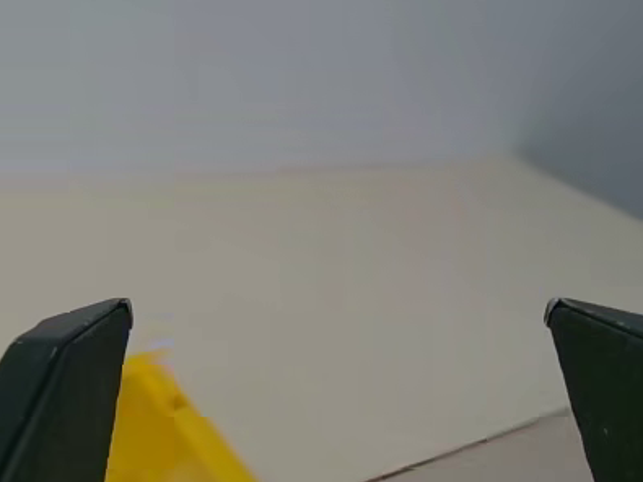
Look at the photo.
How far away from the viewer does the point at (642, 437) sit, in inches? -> about 3.1 in
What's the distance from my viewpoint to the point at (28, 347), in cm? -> about 7.2 cm
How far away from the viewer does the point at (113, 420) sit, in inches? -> about 3.5 in
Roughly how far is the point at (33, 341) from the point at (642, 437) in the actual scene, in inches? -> about 2.9 in
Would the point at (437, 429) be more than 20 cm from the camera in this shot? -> yes
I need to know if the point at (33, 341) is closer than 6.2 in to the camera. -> yes
